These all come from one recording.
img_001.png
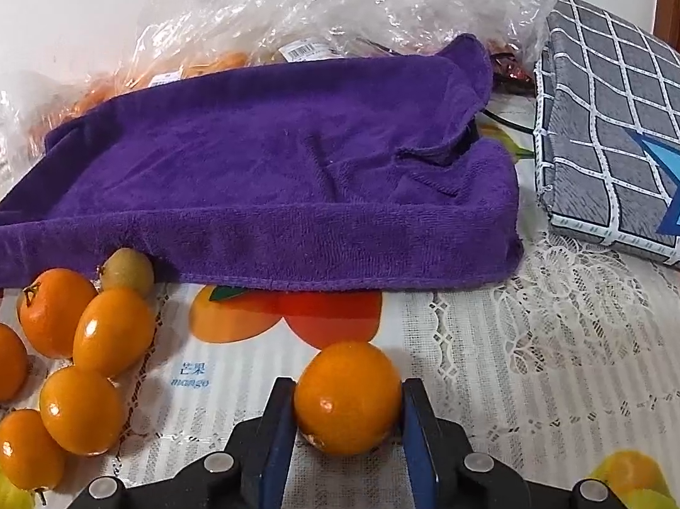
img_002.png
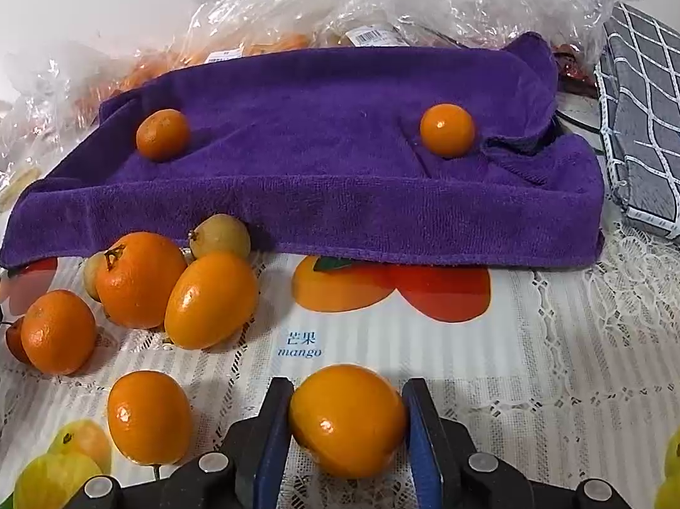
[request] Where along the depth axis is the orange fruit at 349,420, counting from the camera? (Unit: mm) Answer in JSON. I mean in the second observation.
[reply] {"answer_mm": 98}
